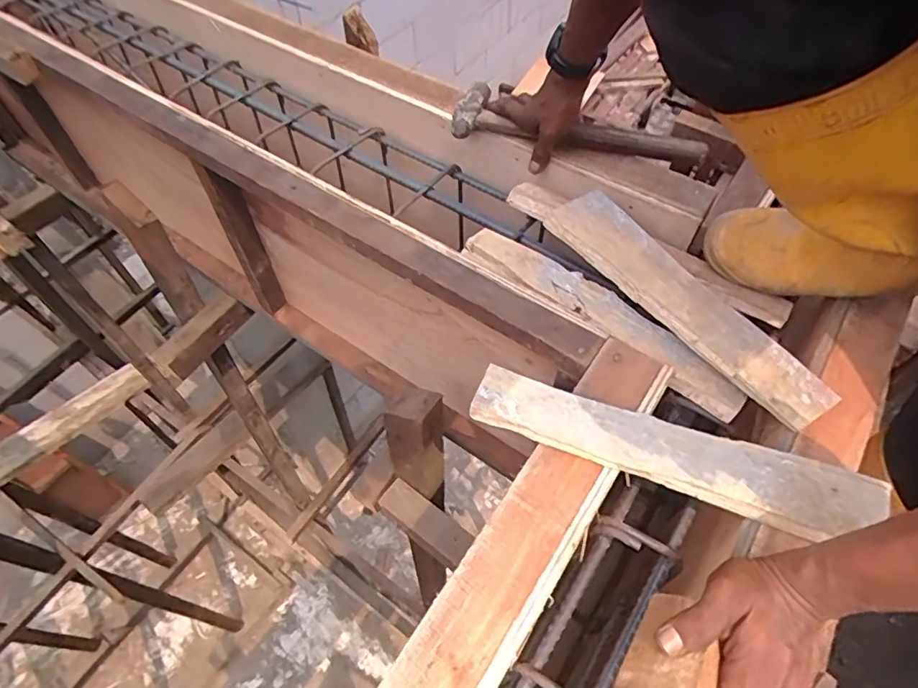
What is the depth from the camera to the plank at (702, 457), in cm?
48.0
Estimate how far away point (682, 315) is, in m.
0.569
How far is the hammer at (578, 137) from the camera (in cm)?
70.5
